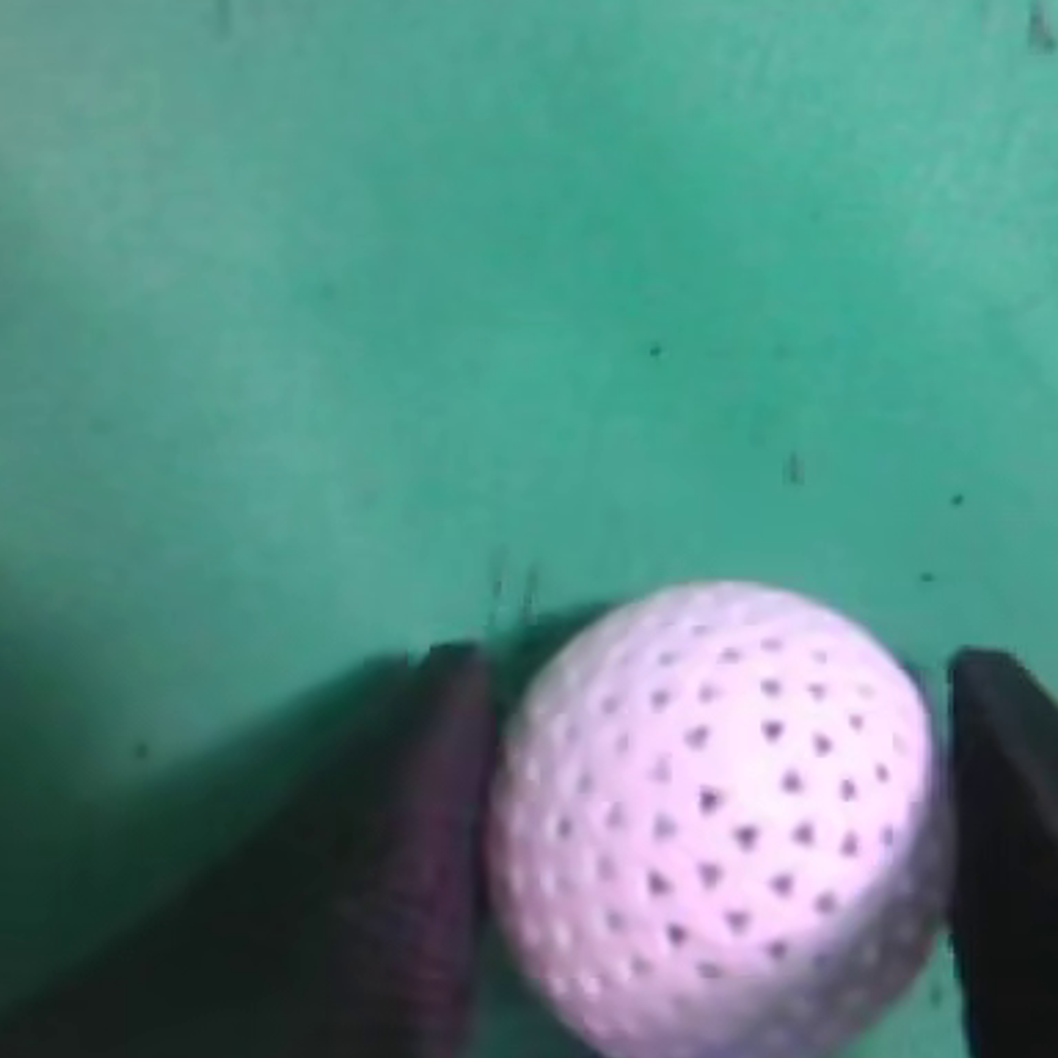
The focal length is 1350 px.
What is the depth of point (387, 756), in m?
0.09
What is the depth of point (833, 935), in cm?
9.8
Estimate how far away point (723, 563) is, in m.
0.13
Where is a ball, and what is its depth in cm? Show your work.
Location: (717, 822)
Opposite edges: (494, 823), (946, 823)
Span in the image = 946 - 494 = 452 px
True span ≈ 3.5 cm
Depth = focal length · true span / span in the image = 1350 · 3.5 / 452 = 10.5 cm
